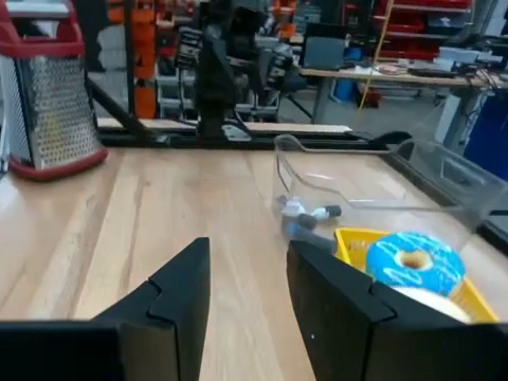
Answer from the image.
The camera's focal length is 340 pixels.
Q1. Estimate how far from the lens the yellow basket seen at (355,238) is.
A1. 38.2 cm

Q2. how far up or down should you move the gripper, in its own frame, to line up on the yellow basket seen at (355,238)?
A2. down: 12.7 cm

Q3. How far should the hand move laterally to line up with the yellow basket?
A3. right: 14.7 cm

